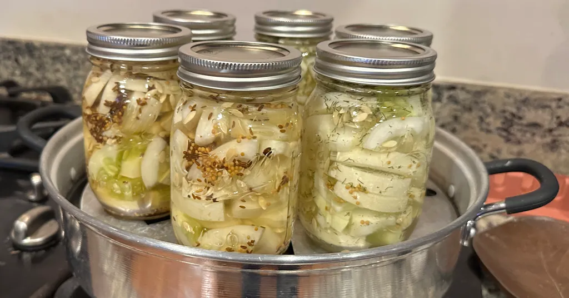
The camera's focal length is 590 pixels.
Input: Depth reading at the silver metal jar lid at (239, 65)?
Output: 337 mm.
Input: From this vantage point, how far off is the mason jar at (236, 147)?
Output: 353 mm.
Input: What's the straight distance from the sliced onion at (381, 160) over to point (543, 71)?
Output: 293 mm.
Input: Between point (439, 148) and the pot rim at (268, 257), how far is it?
Output: 250 mm.
